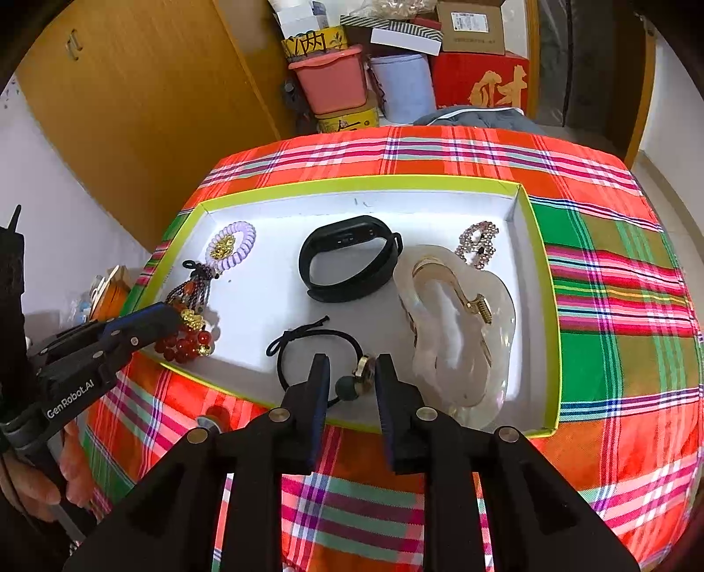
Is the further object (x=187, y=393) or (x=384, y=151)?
(x=384, y=151)

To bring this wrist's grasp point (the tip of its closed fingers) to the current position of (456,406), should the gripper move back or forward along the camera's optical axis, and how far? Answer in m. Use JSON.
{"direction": "back", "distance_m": 0.037}

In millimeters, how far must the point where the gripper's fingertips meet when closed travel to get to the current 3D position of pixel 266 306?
82

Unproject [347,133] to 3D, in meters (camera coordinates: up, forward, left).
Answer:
(0.194, 0.282, 0.003)

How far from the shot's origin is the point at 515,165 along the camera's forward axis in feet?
0.65

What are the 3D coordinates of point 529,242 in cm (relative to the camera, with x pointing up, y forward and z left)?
(3.2, 13.5, -10.8)

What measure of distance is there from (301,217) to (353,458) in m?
0.18

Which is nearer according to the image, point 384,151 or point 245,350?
point 245,350

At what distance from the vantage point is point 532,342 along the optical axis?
120 millimetres

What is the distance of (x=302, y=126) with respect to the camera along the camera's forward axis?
0.71 m

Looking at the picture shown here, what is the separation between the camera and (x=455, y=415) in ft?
0.30

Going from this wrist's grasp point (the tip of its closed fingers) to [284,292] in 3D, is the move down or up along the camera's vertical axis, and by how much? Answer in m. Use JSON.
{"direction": "up", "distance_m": 0.039}

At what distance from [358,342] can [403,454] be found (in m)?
0.09

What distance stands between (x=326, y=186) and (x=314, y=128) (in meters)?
0.71

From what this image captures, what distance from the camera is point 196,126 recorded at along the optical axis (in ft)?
1.70

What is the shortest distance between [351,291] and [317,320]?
2.7 centimetres

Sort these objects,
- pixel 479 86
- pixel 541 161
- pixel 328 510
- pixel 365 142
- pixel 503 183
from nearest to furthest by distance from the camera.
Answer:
pixel 328 510
pixel 503 183
pixel 541 161
pixel 365 142
pixel 479 86

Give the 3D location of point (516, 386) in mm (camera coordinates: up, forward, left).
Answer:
(-48, 118, -88)

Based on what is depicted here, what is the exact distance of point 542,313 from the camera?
0.371ft

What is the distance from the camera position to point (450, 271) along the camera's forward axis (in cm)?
12.5

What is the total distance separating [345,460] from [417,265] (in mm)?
106

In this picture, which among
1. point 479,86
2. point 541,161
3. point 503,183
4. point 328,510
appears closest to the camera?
point 328,510

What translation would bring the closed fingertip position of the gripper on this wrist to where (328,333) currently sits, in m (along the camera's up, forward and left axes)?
(0.014, 0.026, 0.013)

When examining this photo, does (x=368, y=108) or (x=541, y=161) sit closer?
(x=541, y=161)

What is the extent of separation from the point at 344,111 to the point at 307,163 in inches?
25.35

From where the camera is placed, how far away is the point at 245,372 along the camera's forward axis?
0.521 ft

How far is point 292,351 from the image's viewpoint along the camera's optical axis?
0.522 ft
